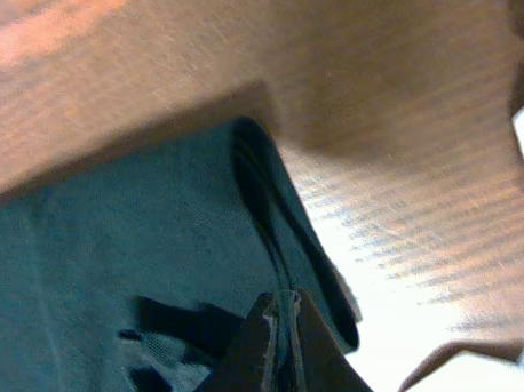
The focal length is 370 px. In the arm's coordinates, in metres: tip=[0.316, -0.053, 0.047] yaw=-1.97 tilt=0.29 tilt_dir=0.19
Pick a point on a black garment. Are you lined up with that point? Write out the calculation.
Black garment: pixel (169, 233)
Where the gripper would land: (306, 243)
Gap right in the picture ≈ -0.058 m
Gap up in the picture ≈ 0.002 m
Picture right, in the arm's axes = (cos(yaw), sin(yaw)) = (cos(-1.97), sin(-1.97)) = (-0.389, -0.921)
Picture up, in the arm's axes = (-sin(yaw), cos(yaw)) = (0.921, -0.389)
Move = gap right × picture right + gap up × picture up = -0.058 × (-0.389, -0.921) + 0.002 × (0.921, -0.389) = (0.024, 0.053) m
Target = tip + move = (0.316, -0.053) + (0.024, 0.053) = (0.340, 0.000) m
Length of the move = √(0.024² + 0.053²) = 0.058 m
Lined up (within 0.02 m)? 0.058 ≥ 0.02, so no
